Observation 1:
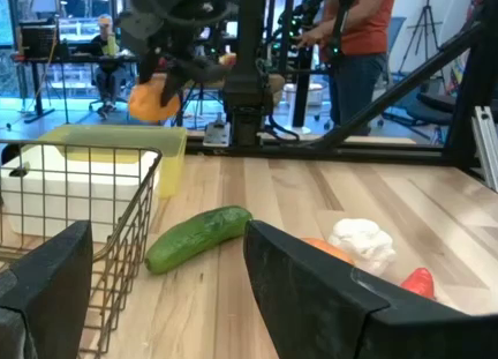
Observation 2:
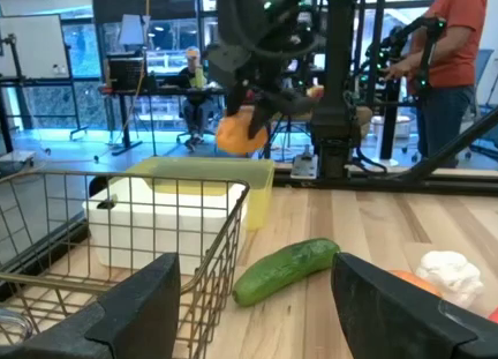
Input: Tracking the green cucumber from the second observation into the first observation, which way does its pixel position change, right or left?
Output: left
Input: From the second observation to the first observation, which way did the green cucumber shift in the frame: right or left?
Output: left
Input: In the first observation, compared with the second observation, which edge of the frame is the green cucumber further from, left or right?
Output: right
